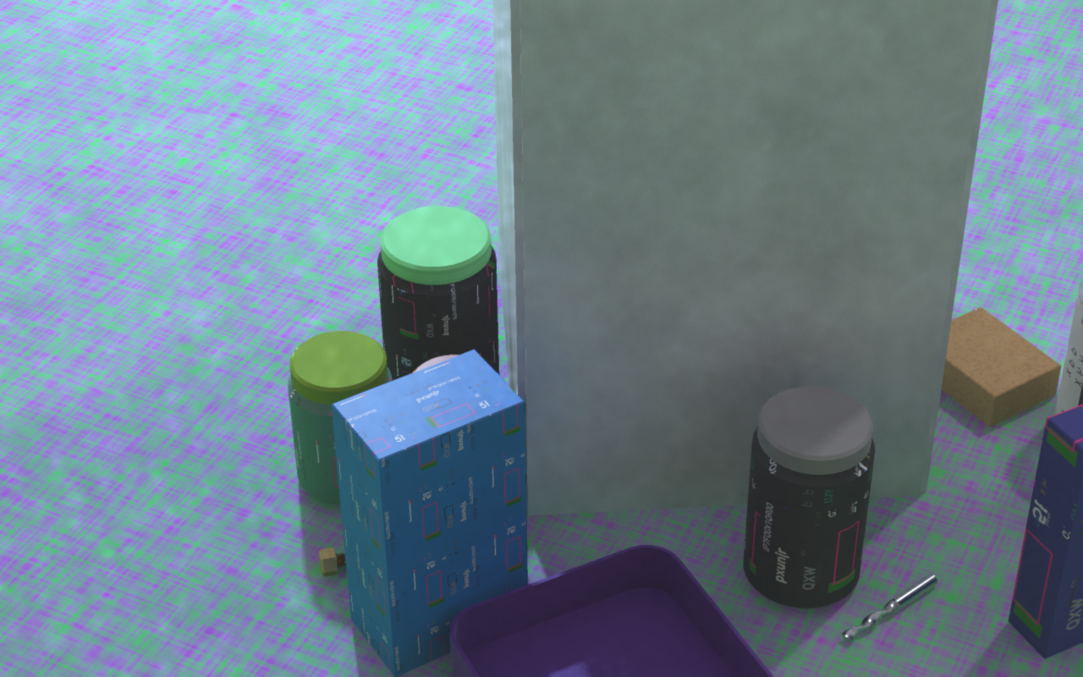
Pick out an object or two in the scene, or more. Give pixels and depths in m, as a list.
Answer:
- box (431, 503): 1.184 m

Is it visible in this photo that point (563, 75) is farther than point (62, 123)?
No

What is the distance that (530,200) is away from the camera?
1.207m

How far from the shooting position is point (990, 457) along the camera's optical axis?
140.5cm

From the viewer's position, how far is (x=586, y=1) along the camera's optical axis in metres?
1.128

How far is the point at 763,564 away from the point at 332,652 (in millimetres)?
272

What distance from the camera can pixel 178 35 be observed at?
186.2 cm

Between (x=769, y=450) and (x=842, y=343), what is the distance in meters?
0.101

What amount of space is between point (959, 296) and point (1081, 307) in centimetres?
20.3

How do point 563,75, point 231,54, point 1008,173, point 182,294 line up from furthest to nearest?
point 231,54, point 1008,173, point 182,294, point 563,75

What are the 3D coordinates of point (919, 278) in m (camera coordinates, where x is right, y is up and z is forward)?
(0.231, 0.037, 1.262)

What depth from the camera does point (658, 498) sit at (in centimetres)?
136.1

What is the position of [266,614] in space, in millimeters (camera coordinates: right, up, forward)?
(-173, -173, 1294)

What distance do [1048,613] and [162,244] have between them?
2.442ft

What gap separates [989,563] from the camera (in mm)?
1325

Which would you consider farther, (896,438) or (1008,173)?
(1008,173)

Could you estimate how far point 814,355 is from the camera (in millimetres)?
1295

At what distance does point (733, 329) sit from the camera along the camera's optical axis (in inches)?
50.29
